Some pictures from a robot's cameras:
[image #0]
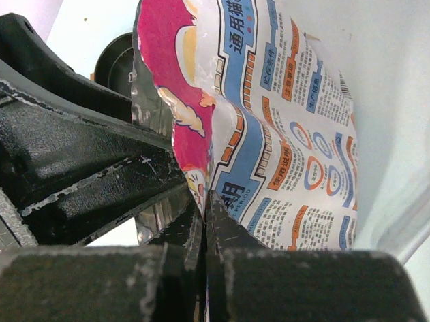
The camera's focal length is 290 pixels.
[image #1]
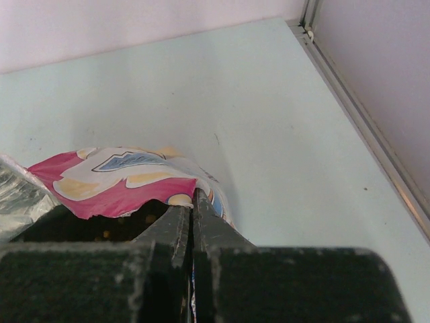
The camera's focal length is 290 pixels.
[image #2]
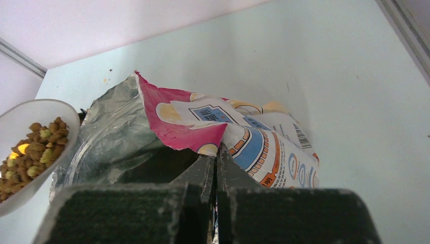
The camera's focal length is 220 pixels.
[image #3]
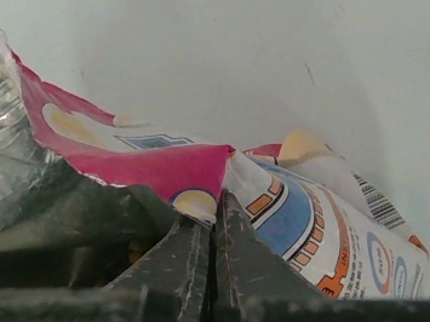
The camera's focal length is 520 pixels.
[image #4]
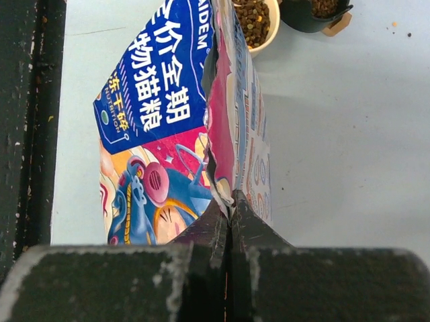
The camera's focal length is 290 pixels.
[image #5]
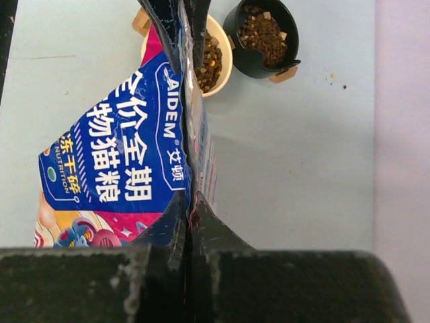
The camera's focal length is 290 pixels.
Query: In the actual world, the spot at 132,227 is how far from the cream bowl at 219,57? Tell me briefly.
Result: About 0.326 m, straight-line.
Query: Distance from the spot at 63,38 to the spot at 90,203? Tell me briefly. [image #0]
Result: Estimated: 0.652 m.
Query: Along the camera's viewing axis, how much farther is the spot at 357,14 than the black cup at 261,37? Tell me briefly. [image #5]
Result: Roughly 0.198 m.
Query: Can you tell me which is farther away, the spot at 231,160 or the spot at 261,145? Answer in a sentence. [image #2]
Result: That's the spot at 261,145.
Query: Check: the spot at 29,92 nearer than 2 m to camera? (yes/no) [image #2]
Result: yes
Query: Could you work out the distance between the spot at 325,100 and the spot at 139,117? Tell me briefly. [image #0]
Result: About 0.163 m apart.
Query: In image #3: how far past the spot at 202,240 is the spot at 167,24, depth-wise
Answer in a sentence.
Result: Depth difference is 0.457 m.
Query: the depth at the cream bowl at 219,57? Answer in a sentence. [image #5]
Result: The camera is 0.431 m from the cream bowl at 219,57.
